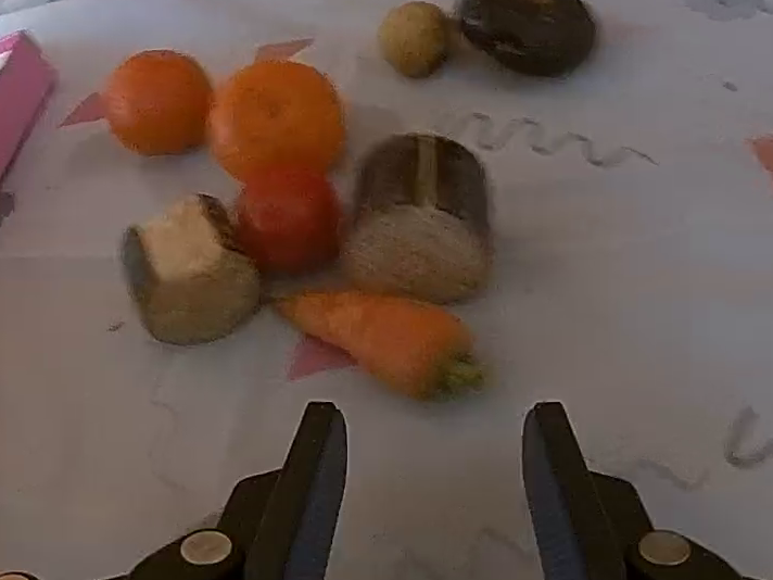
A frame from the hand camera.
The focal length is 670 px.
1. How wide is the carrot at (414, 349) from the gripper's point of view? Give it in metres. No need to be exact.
approximately 0.02 metres
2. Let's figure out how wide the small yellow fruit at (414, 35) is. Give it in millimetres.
approximately 24 millimetres
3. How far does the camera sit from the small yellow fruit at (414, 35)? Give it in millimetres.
approximately 217 millimetres
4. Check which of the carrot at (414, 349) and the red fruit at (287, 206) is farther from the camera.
the red fruit
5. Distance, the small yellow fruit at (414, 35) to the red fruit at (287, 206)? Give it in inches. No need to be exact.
approximately 3 inches
